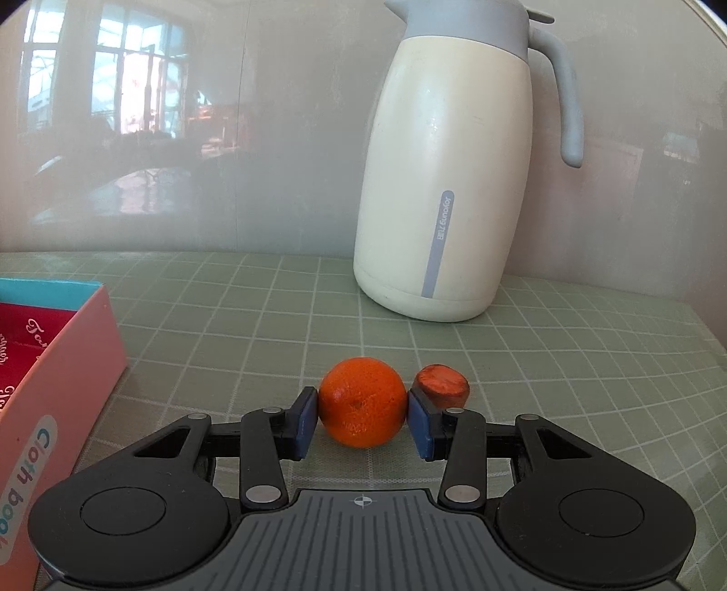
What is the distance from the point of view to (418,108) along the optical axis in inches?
7.34

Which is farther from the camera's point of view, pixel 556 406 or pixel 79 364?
pixel 556 406

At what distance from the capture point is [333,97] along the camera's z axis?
27.5 cm

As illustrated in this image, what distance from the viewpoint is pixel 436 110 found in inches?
7.16

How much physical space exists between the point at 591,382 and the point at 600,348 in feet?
0.188

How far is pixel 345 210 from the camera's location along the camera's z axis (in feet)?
1.100

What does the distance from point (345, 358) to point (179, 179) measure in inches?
10.75

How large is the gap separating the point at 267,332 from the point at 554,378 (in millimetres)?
199

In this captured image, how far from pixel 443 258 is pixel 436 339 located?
5.7 centimetres

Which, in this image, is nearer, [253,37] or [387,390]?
[387,390]

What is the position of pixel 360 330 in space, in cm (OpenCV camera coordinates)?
(-0.2, 1.1, 23.5)

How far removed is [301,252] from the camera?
35.7 centimetres

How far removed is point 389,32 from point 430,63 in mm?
127

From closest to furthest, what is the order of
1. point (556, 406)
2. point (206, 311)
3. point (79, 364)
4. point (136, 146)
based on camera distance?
point (79, 364), point (556, 406), point (206, 311), point (136, 146)

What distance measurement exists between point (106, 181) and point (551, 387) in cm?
49.1

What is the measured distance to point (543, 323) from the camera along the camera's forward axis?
0.879ft

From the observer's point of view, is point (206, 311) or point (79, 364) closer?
point (79, 364)

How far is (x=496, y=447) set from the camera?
92 millimetres

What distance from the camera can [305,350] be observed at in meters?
0.209

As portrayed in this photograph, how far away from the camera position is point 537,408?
18.4cm

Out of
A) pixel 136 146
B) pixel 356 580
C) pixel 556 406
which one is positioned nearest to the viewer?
pixel 356 580

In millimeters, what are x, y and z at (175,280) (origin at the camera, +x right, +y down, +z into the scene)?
(-162, -30, 261)

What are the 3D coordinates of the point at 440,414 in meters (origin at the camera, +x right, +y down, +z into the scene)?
(0.025, 0.033, 0.107)
